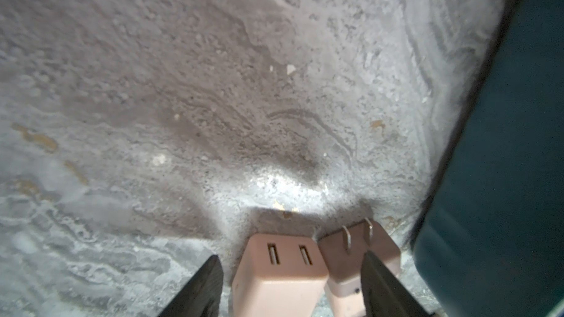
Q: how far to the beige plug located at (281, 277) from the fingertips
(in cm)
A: Roughly 0.8 cm.
